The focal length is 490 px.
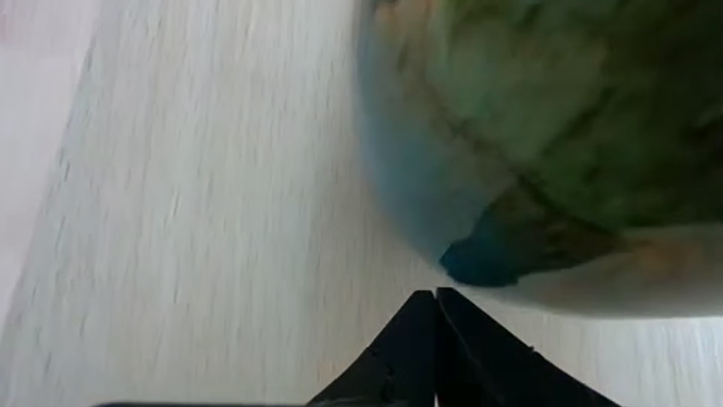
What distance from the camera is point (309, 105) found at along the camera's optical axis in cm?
13.9

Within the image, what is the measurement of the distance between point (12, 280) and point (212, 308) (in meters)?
0.18

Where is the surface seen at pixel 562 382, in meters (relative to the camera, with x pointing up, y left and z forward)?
(-0.024, -0.027, 0.062)

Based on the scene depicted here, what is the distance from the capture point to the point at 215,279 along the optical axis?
11.6 cm

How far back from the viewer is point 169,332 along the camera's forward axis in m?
0.11

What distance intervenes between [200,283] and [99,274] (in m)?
0.02

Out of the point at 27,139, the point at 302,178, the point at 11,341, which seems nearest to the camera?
the point at 11,341

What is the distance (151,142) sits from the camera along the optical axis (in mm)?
126

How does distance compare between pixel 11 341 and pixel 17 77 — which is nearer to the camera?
pixel 11 341

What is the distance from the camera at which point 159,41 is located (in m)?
0.14

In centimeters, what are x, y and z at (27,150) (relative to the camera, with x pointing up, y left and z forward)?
(2.7, 17.1, 25.9)

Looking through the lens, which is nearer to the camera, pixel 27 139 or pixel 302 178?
pixel 302 178

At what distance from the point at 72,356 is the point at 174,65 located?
0.254 ft

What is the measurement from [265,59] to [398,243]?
6.5cm

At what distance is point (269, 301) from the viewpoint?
116 millimetres

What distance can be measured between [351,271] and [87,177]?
6.8cm

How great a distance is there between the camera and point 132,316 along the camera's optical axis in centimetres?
11.0

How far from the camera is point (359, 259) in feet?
0.41

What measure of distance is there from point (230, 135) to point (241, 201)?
0.02 meters

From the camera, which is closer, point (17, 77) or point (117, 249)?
point (117, 249)

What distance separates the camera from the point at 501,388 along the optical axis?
61mm

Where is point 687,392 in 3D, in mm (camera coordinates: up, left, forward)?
(-122, -210, 291)

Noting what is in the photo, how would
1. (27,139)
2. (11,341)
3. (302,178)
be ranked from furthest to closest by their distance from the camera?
(27,139)
(302,178)
(11,341)
